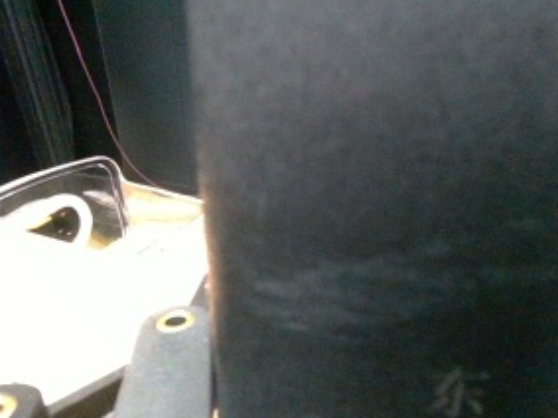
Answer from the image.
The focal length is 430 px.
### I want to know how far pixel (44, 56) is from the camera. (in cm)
around 131.6 centimeters

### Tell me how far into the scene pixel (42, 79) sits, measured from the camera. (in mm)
around 1331 millimeters

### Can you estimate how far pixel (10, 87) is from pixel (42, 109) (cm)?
around 10.2 centimeters

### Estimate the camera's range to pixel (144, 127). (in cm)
around 148.2 centimeters

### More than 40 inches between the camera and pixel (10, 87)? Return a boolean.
true

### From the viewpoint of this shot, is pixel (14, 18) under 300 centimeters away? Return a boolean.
true

